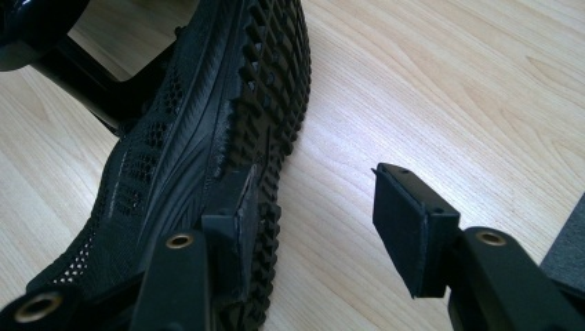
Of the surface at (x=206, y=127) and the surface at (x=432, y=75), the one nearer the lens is the surface at (x=206, y=127).
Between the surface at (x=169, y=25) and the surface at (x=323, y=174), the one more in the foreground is the surface at (x=323, y=174).
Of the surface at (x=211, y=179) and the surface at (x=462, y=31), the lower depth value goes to the surface at (x=211, y=179).
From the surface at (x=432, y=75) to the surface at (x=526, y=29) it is 8.9 centimeters.
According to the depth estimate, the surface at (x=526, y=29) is 23.9 centimeters from the camera.
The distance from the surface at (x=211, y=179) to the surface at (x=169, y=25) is 20.2 centimeters.
